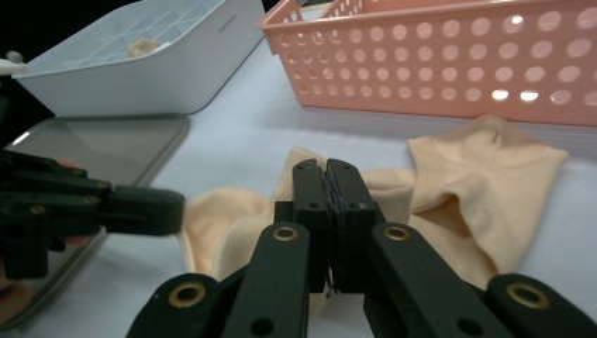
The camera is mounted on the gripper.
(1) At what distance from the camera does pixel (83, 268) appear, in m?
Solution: 0.232 m
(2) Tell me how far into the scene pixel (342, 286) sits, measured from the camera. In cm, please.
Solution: 8.0 cm
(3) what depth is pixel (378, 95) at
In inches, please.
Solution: 9.4 in
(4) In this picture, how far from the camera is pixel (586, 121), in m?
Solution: 0.182 m
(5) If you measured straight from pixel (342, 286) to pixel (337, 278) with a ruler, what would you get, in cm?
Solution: 0.3 cm
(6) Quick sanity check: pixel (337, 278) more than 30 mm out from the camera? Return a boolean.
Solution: True
